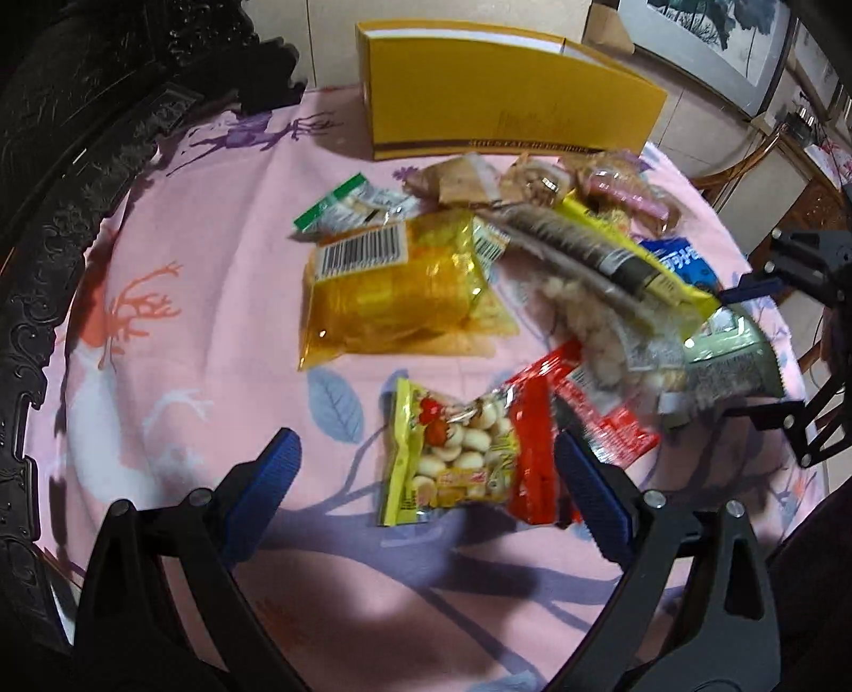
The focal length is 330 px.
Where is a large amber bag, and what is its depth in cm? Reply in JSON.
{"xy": [406, 287], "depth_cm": 15.2}
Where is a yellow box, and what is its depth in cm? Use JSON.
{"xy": [445, 87], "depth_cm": 21.1}
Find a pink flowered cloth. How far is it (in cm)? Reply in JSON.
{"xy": [173, 376], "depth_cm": 15.2}
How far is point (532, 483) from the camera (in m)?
0.125
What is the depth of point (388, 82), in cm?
20.0
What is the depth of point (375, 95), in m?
0.209
